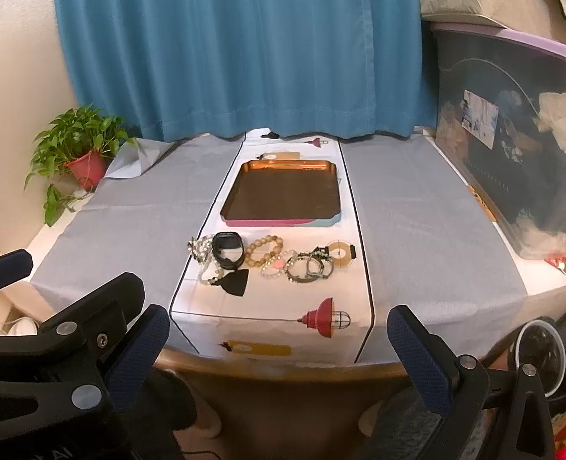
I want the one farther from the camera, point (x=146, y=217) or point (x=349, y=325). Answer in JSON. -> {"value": "point (x=146, y=217)"}
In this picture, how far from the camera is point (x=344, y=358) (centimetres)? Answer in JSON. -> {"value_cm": 42}
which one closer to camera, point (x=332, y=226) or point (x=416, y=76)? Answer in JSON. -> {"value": "point (x=332, y=226)"}
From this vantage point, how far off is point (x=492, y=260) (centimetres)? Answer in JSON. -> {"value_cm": 39}
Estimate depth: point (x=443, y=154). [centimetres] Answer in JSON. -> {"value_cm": 70}
